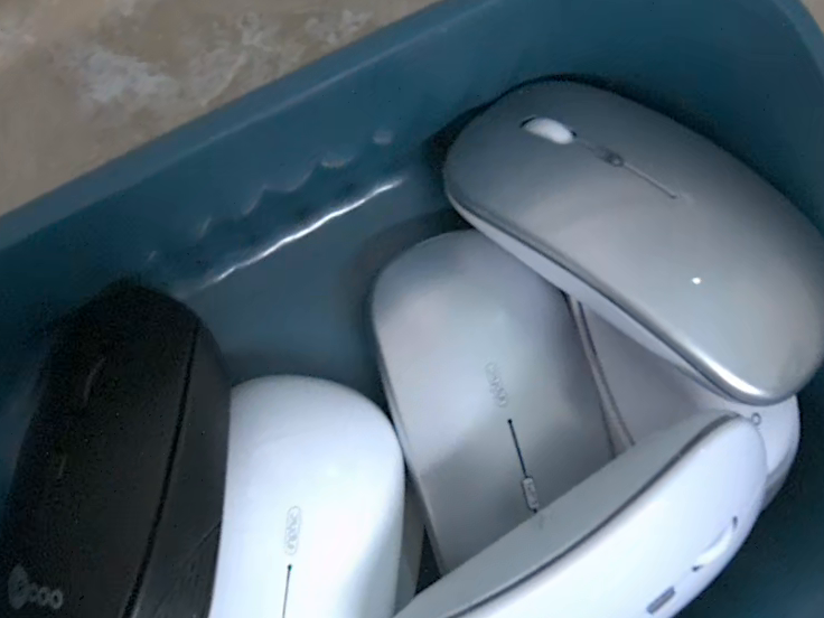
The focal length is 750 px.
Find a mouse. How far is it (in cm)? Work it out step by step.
Pixel: (617, 204)
Opposite edges: (596, 312), (712, 143)
Span in pixels = √((712 - 596)² + (312 - 143)²) = 205 px
Real span ≈ 5.3 cm
Depth = focal length × real span / span in pixels = 750 × 5.3 / 205 = 19.4 cm
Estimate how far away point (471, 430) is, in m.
0.199
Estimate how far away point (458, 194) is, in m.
0.195
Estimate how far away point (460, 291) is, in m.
0.202
